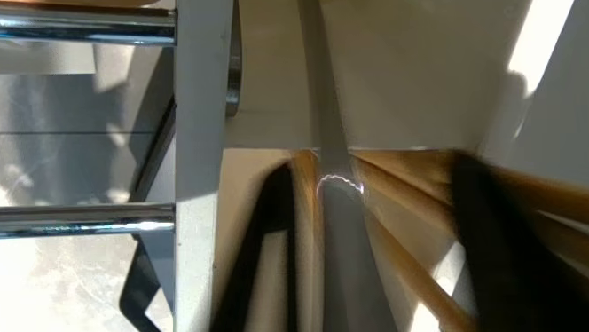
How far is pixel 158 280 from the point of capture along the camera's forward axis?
2.150 feet

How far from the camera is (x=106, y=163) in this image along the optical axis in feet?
2.724

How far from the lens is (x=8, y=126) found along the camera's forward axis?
775mm

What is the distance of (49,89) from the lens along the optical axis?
76.2cm

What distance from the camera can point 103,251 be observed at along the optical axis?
0.915 metres

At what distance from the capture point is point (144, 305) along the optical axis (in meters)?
0.677

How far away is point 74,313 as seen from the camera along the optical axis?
3.180 feet

